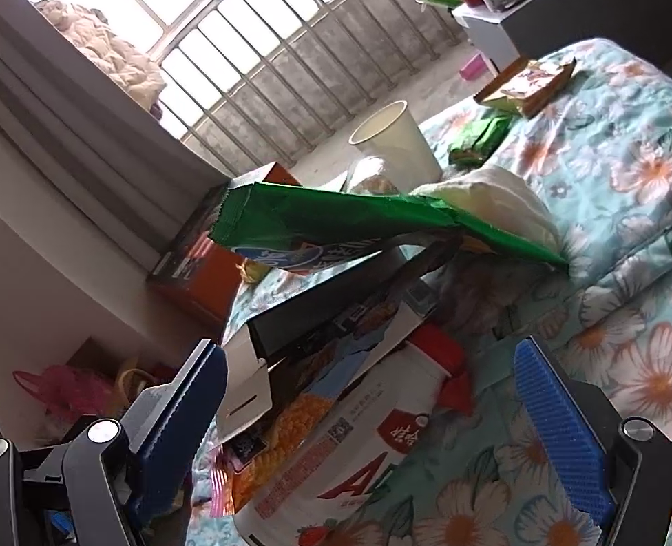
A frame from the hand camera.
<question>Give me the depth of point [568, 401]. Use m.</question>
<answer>0.078</answer>
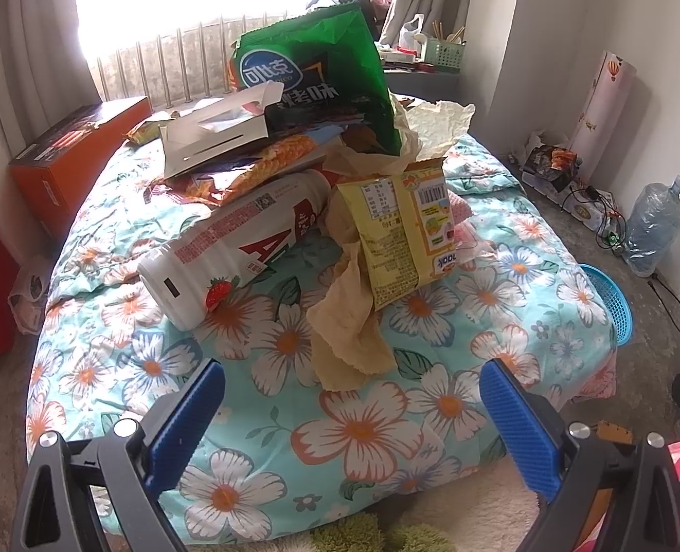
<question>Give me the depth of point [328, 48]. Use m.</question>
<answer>0.195</answer>
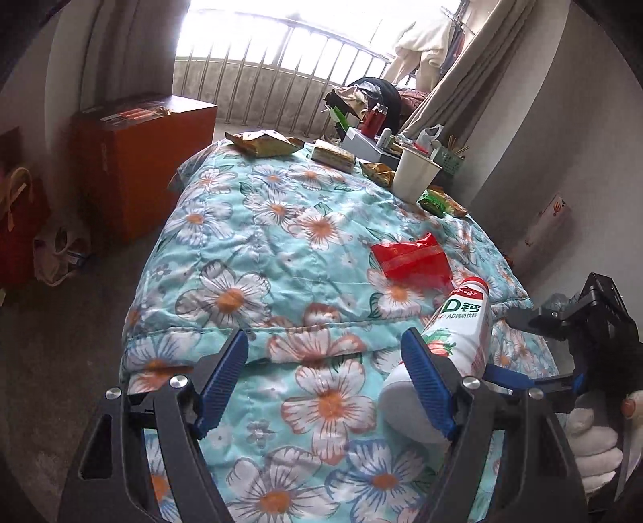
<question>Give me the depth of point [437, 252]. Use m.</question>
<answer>0.261</answer>
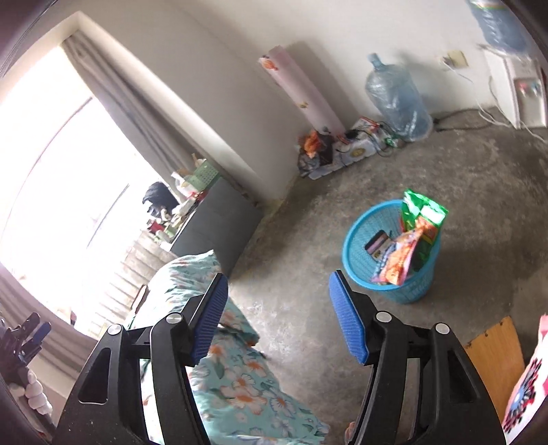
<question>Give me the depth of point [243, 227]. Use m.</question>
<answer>1.364</answer>
